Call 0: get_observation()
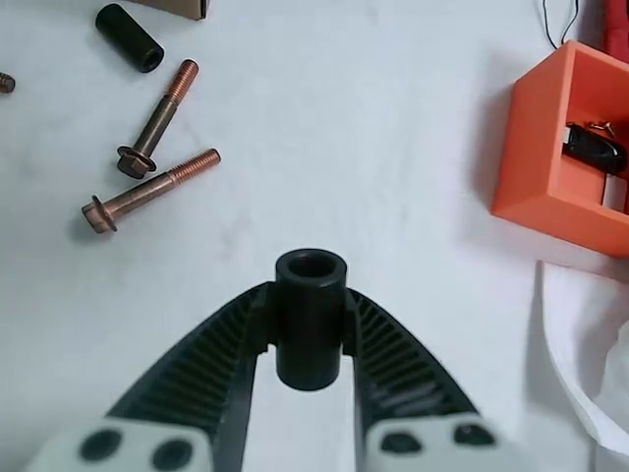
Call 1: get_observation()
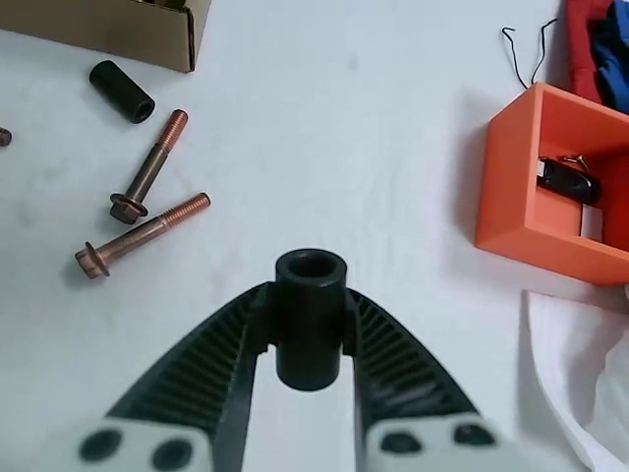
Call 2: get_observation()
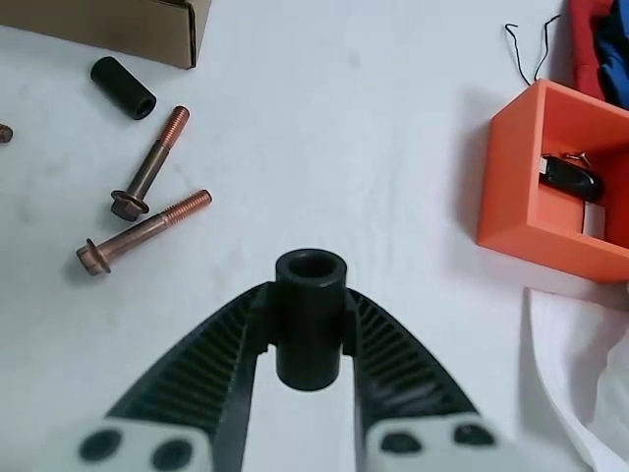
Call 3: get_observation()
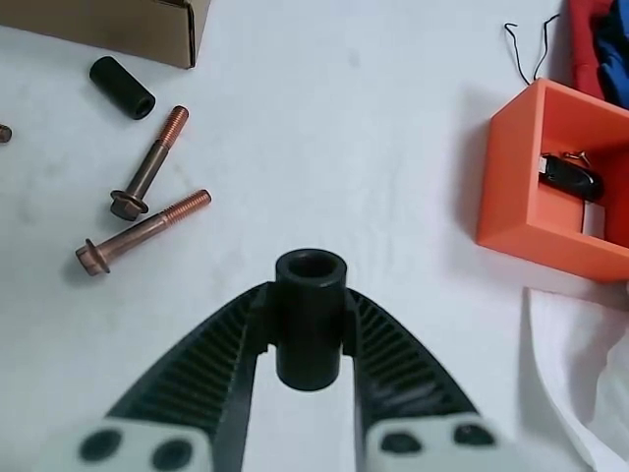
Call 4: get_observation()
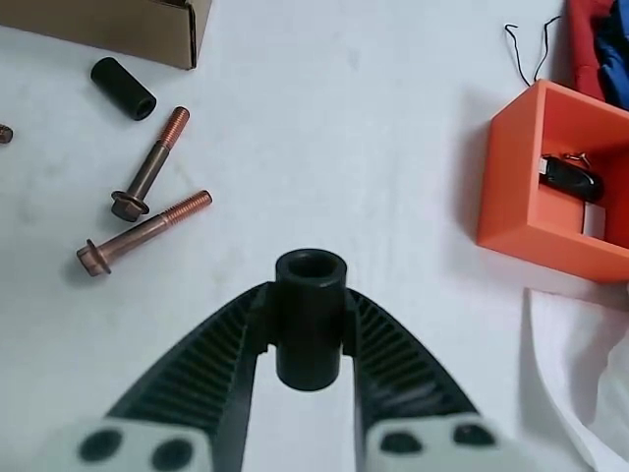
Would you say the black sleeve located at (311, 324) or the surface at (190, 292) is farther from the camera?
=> The surface at (190, 292).
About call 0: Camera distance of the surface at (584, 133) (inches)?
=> 11.7 inches.
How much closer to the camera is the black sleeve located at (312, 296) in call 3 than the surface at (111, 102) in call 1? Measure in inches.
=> 5.3 inches.
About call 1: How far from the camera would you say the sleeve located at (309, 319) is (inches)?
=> 5.1 inches.
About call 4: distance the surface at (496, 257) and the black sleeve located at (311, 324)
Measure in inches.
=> 8.0 inches.
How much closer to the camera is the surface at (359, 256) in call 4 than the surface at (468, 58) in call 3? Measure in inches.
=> 2.4 inches.
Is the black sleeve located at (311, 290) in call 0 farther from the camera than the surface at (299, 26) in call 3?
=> No.
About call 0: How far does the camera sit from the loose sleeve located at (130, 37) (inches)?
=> 9.4 inches.
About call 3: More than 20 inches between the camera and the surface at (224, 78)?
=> No.
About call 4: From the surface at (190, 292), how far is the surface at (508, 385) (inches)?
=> 7.7 inches.
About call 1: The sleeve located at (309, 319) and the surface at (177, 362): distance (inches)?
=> 1.7 inches.
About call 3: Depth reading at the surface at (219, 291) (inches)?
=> 9.7 inches.
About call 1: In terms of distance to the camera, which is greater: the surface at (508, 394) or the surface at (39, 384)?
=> The surface at (508, 394).
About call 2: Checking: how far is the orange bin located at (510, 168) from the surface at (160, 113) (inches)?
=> 8.6 inches.
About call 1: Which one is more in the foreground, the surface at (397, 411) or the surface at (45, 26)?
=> The surface at (397, 411).
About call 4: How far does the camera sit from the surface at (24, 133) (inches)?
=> 9.6 inches.
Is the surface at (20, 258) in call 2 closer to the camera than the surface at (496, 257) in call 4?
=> Yes.
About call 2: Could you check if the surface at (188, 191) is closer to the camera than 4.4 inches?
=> No.
